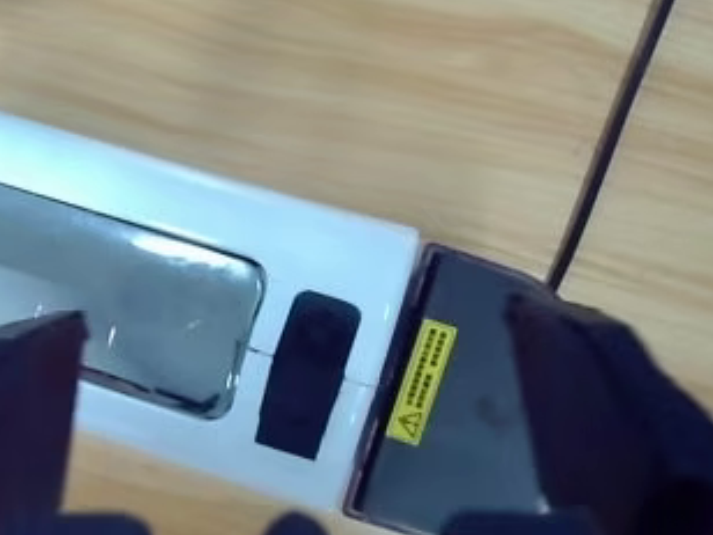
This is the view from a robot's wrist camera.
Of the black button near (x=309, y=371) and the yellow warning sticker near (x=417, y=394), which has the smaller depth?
black button

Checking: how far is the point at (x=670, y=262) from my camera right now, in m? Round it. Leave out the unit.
0.42

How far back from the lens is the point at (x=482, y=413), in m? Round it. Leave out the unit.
0.25

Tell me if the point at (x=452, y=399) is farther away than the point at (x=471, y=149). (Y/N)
N

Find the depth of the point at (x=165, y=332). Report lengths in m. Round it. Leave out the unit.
0.20

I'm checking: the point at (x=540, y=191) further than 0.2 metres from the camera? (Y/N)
Y

